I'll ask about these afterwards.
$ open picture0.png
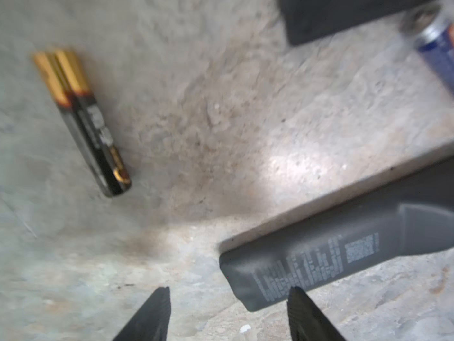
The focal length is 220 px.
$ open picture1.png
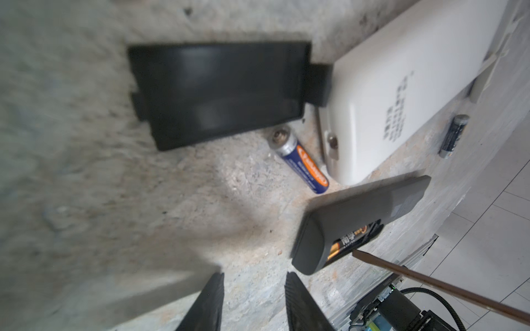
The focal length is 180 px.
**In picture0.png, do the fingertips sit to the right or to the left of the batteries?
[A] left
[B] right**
[B]

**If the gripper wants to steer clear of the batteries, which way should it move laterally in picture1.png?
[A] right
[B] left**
[B]

